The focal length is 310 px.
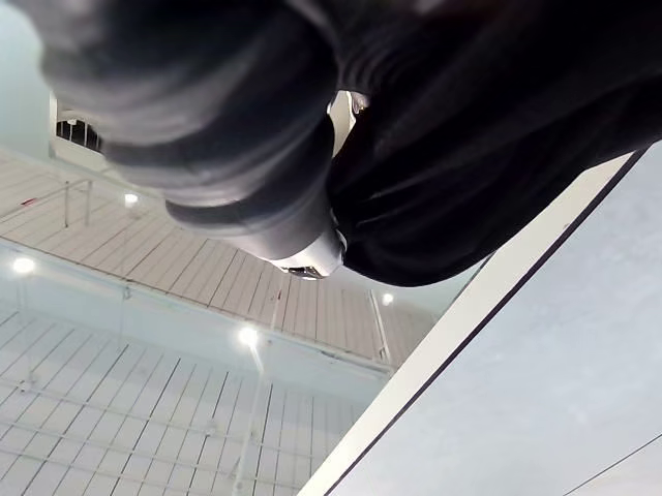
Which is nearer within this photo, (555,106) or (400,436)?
(555,106)

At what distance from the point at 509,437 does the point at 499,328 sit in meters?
0.348

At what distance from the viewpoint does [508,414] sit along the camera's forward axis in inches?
24.41

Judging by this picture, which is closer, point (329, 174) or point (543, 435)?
point (329, 174)

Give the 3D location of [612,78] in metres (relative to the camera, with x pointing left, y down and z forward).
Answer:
(-0.059, -0.037, 0.062)

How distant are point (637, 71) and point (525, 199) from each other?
0.040 meters

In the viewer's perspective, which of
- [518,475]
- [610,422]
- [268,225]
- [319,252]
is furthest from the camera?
[518,475]

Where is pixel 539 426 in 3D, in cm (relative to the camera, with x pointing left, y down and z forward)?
(-44.5, 33.9, 64.1)

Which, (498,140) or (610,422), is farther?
(610,422)

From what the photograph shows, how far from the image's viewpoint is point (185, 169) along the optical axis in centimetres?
4.4

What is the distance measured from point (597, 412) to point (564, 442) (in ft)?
0.370

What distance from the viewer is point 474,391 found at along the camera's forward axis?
0.579 meters

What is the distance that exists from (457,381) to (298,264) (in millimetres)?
583

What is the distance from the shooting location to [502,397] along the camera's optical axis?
1.932 feet

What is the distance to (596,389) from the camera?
0.575 m

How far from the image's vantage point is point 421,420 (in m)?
0.634

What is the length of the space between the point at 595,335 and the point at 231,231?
640mm

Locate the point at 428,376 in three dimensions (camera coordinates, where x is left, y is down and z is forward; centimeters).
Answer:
(-19.0, 20.8, 56.1)

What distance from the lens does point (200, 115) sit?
3.9cm

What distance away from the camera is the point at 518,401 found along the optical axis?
595 mm

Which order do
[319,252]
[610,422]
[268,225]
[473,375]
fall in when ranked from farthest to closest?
[610,422] → [473,375] → [319,252] → [268,225]

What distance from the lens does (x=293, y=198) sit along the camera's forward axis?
55 mm

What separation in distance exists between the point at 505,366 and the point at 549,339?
0.084 m
